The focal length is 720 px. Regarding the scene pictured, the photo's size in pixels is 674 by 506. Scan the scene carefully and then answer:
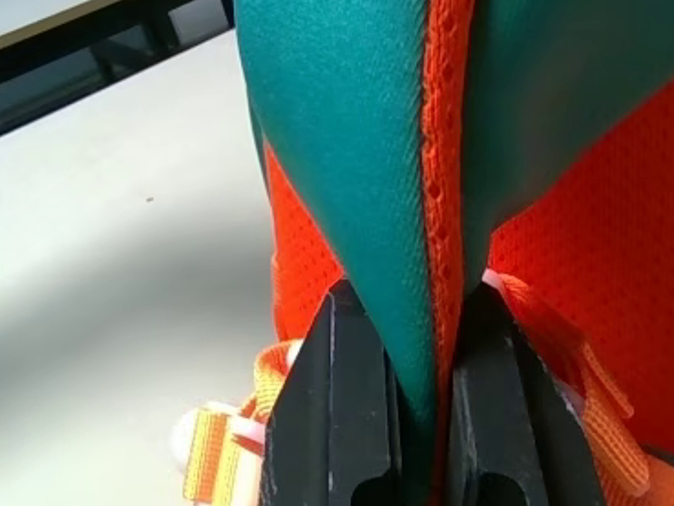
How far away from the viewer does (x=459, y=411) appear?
0.09 m

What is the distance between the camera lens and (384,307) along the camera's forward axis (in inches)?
3.81

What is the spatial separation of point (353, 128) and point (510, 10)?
24 mm

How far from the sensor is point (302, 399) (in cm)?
9.2

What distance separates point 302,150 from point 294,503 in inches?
1.82

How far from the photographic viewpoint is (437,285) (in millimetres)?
92

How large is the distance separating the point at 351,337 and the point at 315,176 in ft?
0.07

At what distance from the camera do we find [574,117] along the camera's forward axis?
93 millimetres

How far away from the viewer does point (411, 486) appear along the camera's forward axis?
3.89 inches

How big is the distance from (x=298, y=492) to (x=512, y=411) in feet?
0.09

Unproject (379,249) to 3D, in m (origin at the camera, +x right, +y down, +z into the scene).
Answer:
(0.005, -0.001, 0.094)

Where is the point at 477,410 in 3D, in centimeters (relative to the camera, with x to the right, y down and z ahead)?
(1.7, 1.9, 8.8)

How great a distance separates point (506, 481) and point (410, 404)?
0.02 metres

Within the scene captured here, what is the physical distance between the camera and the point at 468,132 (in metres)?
0.09

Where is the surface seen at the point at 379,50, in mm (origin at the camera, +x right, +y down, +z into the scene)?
(5, -24, 84)

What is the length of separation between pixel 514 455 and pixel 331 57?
0.171ft

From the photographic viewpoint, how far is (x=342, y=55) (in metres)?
0.09

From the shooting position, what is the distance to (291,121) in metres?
0.10
